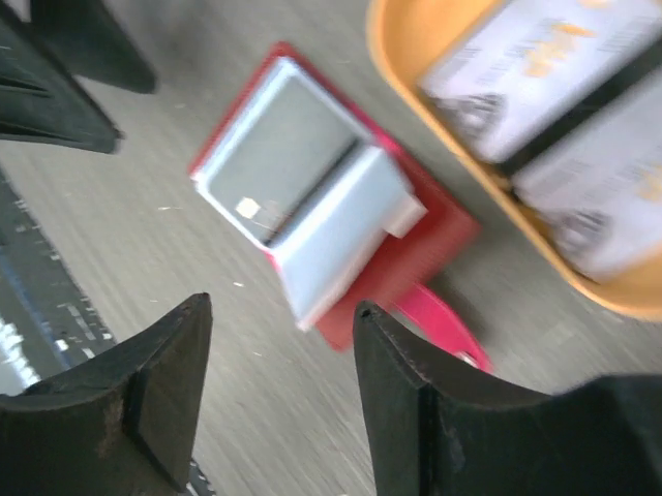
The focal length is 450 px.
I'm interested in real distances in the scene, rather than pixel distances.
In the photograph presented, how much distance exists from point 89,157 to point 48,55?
0.538 feet

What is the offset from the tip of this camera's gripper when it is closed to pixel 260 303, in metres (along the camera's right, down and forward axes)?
(-0.031, 0.017, 0.147)

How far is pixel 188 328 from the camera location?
117 mm

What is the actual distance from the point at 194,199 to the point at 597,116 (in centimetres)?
23.1

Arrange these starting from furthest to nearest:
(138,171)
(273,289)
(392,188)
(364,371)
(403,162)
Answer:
(138,171) > (273,289) > (403,162) > (392,188) > (364,371)

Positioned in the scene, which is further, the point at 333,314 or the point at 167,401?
the point at 333,314

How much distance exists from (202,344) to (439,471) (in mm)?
87

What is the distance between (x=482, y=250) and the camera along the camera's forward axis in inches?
9.59

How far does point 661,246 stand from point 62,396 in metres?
0.235

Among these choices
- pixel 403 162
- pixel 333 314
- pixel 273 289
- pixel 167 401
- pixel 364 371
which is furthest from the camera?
pixel 273 289

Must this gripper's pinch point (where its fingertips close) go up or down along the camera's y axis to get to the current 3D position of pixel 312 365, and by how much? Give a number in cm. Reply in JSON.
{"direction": "down", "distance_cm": 5.6}

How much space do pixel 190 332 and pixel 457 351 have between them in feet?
0.562

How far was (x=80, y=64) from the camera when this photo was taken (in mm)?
262

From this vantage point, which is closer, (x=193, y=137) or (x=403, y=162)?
(x=403, y=162)

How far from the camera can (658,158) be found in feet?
0.670

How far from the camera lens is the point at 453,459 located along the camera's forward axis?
64mm

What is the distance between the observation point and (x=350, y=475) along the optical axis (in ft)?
0.951

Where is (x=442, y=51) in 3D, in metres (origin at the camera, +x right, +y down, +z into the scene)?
(0.056, -0.100, 0.233)

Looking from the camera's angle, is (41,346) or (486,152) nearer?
(486,152)

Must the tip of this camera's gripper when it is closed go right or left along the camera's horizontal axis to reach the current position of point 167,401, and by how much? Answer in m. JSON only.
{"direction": "left", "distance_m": 0.019}

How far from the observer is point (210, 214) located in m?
0.298

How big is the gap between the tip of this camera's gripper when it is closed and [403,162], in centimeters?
12.6

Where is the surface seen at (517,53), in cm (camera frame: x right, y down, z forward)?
(8.5, -8.9, 21.4)

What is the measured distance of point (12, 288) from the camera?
37.6cm

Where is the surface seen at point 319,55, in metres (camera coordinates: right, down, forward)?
(-0.007, -0.110, 0.258)

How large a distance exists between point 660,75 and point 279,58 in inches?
7.15

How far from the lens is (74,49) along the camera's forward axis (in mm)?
256
